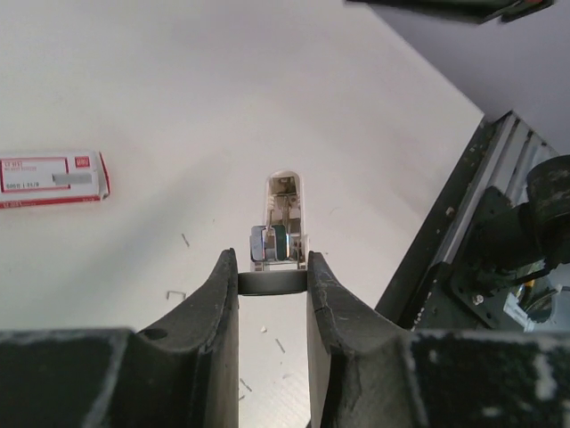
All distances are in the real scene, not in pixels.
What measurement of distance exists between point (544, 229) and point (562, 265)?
21.5cm

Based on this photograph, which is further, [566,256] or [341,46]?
[341,46]

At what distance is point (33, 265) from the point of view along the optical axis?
26.1 cm

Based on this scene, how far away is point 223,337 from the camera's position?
0.078m

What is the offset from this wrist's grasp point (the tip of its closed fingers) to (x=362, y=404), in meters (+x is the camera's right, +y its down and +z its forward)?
(0.014, 0.009, -0.095)

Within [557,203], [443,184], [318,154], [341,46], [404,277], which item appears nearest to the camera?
[557,203]

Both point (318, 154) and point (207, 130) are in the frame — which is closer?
point (207, 130)

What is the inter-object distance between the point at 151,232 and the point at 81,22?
232 millimetres

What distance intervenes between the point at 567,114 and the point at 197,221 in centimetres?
61.0

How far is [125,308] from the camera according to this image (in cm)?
27.3

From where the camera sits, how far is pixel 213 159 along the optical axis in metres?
0.362

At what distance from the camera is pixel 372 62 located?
0.550 metres

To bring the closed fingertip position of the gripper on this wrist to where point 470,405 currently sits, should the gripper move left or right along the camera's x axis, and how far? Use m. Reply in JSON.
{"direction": "right", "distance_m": 0.018}

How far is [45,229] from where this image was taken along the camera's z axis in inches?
10.81

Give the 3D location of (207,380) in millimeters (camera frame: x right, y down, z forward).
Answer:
(-13, 28, 63)

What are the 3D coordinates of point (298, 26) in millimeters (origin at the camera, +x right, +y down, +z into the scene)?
(18, -252, 517)

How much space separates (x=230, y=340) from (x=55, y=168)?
0.256 metres

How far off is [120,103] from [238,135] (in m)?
0.112

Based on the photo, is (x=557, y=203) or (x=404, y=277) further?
(x=404, y=277)

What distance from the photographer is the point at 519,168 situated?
57.7cm

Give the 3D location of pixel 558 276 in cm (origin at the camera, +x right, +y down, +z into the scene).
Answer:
(35.4, 8.1, 49.5)

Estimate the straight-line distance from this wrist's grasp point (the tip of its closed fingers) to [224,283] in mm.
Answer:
43

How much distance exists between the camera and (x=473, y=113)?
604 millimetres

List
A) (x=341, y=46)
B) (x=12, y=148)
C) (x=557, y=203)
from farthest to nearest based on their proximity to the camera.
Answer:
(x=341, y=46) → (x=557, y=203) → (x=12, y=148)

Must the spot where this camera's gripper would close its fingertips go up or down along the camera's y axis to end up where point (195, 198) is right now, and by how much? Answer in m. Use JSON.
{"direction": "up", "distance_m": 0.032}

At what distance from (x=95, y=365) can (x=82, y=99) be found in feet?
1.182

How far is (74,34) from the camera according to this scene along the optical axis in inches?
14.27
